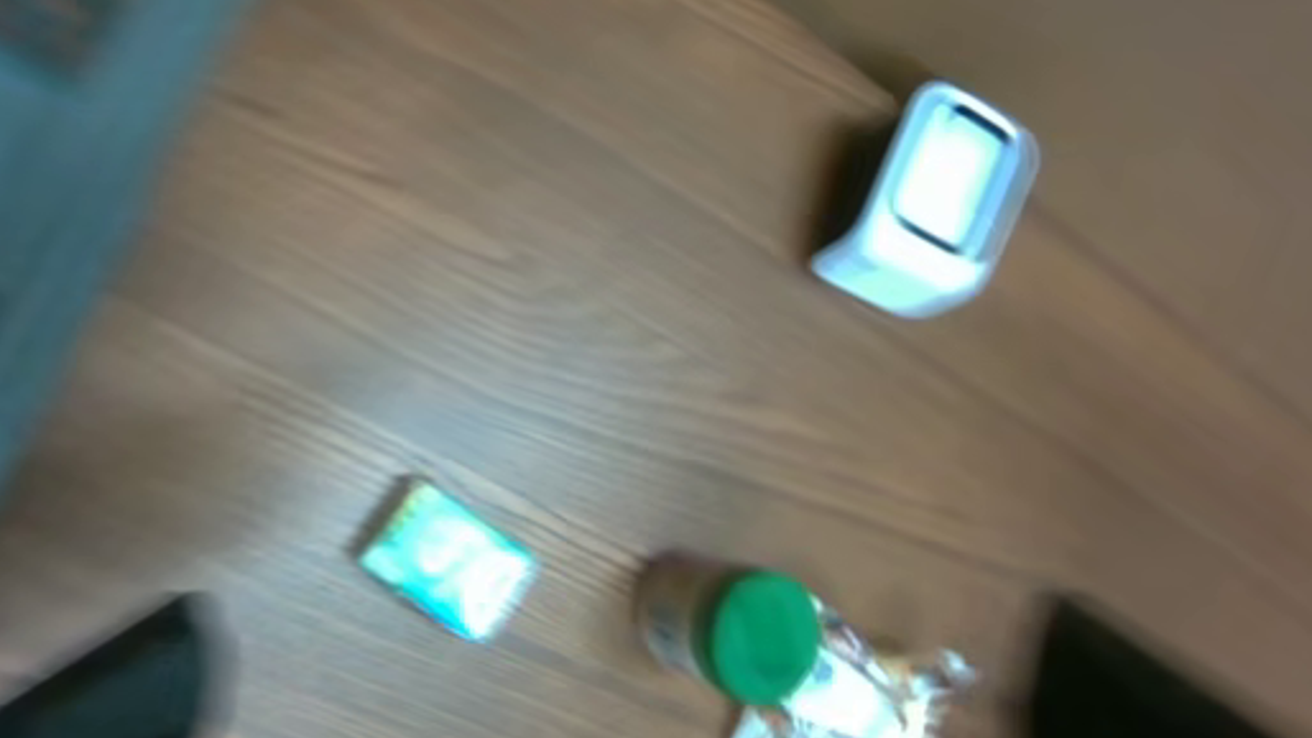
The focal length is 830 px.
the green lid at x=761, y=629 - width (centimetres): 7
direct distance the white barcode scanner at x=915, y=254–the green lid at x=761, y=629 (centimetres): 25
closer one (the green lid at x=761, y=629, the white barcode scanner at x=915, y=254): green lid
